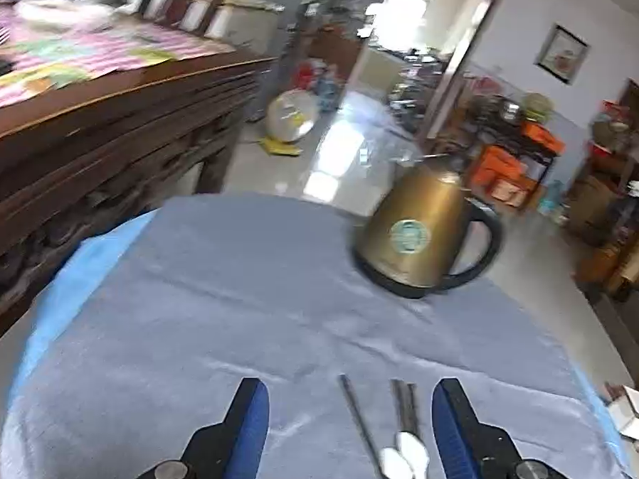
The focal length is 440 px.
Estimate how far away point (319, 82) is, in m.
3.920
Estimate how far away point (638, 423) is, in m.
1.515
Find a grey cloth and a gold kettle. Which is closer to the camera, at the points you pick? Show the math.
Grey cloth: at (234, 286), depth ≈ 52.0 cm
Gold kettle: at (408, 247), depth ≈ 63.9 cm
Comparison: 52.0 < 63.9
Closer to the camera: grey cloth
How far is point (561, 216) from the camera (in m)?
4.540
